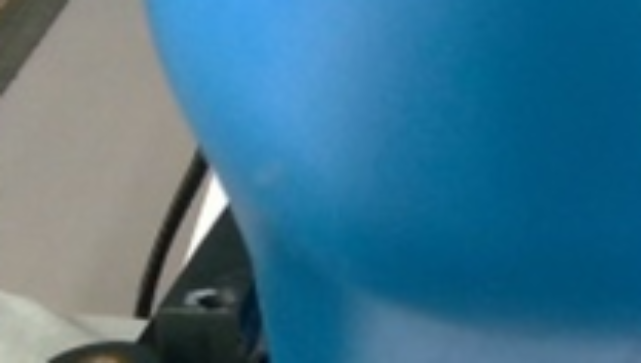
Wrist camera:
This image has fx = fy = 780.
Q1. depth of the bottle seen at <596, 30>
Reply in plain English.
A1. I'd estimate 38 mm.

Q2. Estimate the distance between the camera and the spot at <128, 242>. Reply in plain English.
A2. Estimated at 1200 mm.

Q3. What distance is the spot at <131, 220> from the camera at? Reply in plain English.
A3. Somewhere near 1228 mm.

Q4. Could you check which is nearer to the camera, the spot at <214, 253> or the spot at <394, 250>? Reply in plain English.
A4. The spot at <394, 250> is closest.

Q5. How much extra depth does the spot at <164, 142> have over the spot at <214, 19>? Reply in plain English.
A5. by 1292 mm

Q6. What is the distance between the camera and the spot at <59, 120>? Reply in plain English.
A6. About 1390 mm from the camera.

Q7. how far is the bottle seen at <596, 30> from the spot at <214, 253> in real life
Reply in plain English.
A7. About 58 mm.

